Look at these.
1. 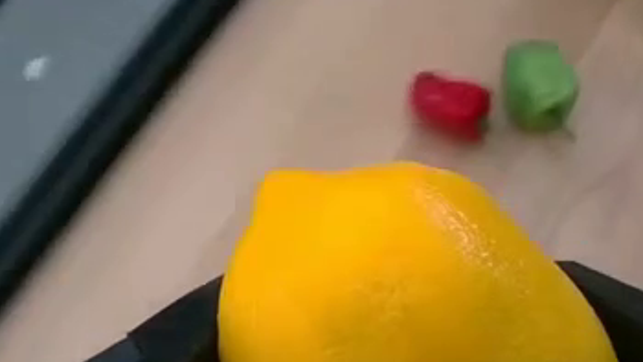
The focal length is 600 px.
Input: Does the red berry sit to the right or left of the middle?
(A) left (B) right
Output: B
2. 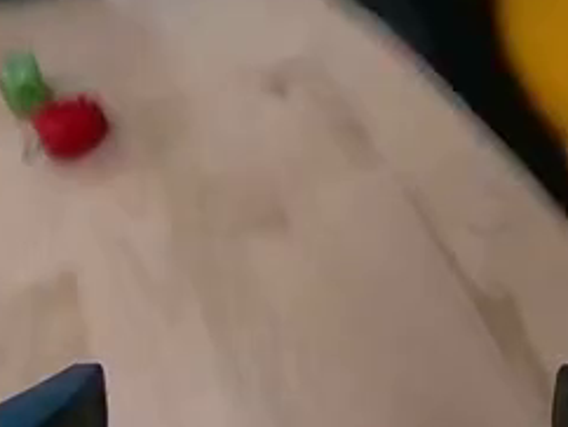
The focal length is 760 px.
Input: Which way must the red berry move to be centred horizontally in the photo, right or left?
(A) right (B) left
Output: A
